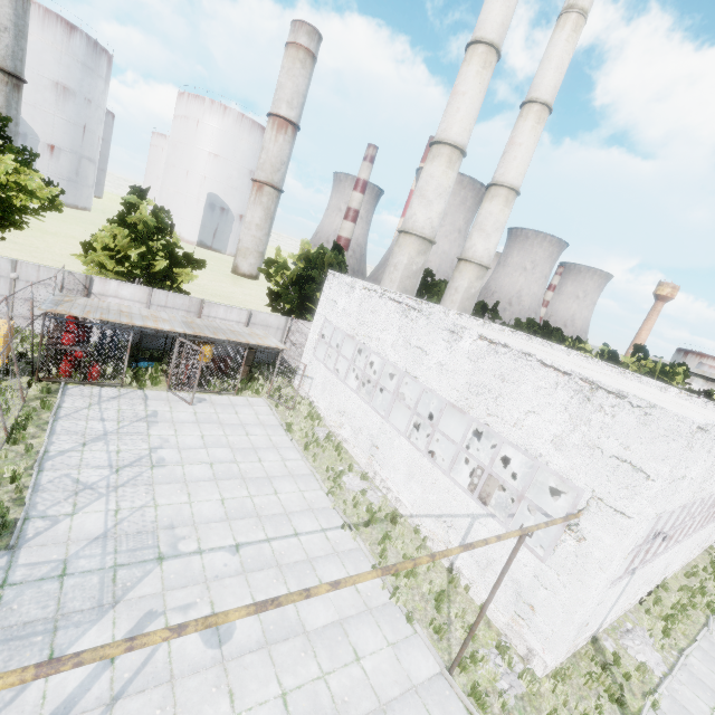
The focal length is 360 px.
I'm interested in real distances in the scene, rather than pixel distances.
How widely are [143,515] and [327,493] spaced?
20.6 feet

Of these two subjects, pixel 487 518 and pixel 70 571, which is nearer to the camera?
pixel 70 571

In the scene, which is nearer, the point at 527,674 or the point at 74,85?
the point at 527,674

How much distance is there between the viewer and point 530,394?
11023 mm

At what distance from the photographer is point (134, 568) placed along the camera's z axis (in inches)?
353

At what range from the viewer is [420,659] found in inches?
359

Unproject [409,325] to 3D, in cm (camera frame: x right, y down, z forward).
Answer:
(229, -140, 1575)

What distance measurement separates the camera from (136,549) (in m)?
9.47

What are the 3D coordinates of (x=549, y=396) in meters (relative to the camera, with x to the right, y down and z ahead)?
(5.66, 1.14, 10.56)

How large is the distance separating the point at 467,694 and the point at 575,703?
10.2ft

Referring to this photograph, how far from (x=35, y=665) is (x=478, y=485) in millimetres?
11393

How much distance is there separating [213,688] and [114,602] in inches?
117

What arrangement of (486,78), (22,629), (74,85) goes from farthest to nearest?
(74,85)
(486,78)
(22,629)

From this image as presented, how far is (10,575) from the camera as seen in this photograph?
26.0ft

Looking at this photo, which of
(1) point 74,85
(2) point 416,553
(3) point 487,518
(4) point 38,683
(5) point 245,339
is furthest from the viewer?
(1) point 74,85

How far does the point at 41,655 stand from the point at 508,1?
35.7 m

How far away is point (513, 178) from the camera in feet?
92.5

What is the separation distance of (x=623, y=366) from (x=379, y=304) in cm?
2906

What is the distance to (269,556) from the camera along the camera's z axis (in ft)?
34.8

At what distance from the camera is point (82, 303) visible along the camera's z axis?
1667 cm

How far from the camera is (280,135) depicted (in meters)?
61.3

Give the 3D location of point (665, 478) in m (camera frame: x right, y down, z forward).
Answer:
(7.14, 2.81, 8.29)
